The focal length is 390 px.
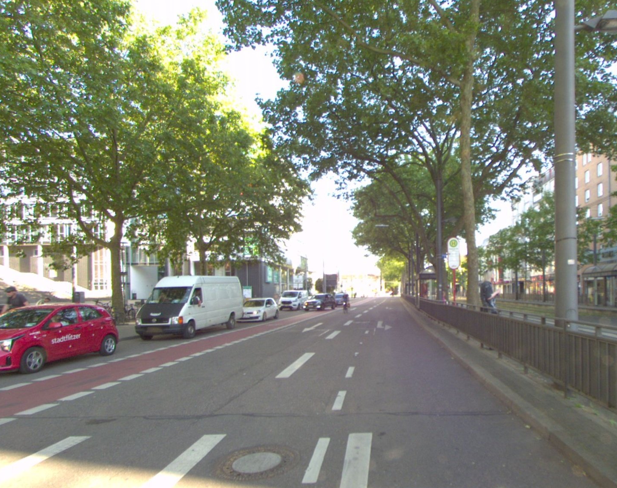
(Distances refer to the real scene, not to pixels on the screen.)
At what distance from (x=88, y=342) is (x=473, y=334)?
9823mm

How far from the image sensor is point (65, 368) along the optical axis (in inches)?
412

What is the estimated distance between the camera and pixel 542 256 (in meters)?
43.5

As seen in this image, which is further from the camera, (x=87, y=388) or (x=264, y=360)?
(x=264, y=360)

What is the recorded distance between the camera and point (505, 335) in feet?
21.6

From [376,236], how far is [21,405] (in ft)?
122

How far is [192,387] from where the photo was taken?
745 centimetres

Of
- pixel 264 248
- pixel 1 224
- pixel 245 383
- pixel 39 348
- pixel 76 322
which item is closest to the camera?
pixel 245 383

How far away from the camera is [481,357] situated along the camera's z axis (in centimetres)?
796

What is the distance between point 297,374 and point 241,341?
6.87m

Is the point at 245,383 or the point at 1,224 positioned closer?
the point at 245,383

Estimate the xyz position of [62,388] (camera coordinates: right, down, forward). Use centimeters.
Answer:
(-470, 284, 814)

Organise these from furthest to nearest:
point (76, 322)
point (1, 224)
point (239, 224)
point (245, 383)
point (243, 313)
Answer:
1. point (239, 224)
2. point (1, 224)
3. point (243, 313)
4. point (76, 322)
5. point (245, 383)

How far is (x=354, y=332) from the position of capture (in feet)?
52.5

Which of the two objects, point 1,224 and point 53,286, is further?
point 53,286

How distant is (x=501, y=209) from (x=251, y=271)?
1447 inches

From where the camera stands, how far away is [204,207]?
31.4 meters

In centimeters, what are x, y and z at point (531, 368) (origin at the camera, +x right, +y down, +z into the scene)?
(340, 188, 533)

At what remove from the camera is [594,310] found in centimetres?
2270

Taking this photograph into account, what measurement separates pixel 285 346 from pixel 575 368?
951 cm

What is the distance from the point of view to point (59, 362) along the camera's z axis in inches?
389

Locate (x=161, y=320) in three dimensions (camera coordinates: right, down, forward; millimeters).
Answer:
(-5122, 2803, 14762)

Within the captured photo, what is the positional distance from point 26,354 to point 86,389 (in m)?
2.30
